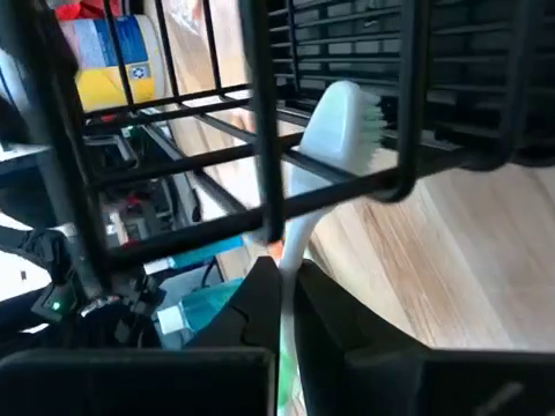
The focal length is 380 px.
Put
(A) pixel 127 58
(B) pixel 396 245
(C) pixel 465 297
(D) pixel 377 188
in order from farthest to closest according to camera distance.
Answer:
1. (A) pixel 127 58
2. (B) pixel 396 245
3. (C) pixel 465 297
4. (D) pixel 377 188

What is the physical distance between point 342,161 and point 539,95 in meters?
0.06

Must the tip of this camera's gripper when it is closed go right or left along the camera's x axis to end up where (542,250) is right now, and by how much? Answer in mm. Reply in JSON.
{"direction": "right", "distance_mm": 74}

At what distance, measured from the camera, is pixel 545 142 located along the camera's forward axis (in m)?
0.10

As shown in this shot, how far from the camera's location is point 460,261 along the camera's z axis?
0.14 metres

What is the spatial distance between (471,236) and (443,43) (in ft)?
0.21

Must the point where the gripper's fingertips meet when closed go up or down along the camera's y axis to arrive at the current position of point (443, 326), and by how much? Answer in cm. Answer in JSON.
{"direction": "down", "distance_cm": 2.9}

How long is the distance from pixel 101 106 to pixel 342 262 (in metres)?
0.38

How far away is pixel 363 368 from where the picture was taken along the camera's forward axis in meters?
0.05

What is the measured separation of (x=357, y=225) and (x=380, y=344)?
139 mm

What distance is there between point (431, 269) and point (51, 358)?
0.15 meters

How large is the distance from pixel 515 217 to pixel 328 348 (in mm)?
84

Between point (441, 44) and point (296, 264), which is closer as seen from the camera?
point (296, 264)

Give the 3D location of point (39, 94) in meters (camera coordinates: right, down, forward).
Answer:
(-0.030, -0.015, 0.045)

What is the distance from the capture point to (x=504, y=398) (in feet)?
0.12

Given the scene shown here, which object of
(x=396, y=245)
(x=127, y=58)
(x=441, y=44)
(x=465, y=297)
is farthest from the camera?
(x=127, y=58)

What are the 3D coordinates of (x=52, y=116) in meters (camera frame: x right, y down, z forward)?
(-0.029, -0.012, 0.046)

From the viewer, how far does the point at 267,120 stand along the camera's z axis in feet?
0.19

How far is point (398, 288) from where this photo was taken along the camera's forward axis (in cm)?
17.9

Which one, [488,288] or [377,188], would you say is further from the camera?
[488,288]

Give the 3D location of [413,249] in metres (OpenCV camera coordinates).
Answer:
(0.057, 0.017, 0.163)

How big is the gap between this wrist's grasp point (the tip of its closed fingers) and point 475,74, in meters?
0.08

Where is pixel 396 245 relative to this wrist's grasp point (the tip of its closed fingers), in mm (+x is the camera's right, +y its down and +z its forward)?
(51, -2, 63)

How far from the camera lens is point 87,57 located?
421 mm

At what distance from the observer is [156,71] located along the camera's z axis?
457 mm

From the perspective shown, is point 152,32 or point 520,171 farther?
point 152,32

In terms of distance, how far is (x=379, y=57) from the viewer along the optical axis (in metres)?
0.15
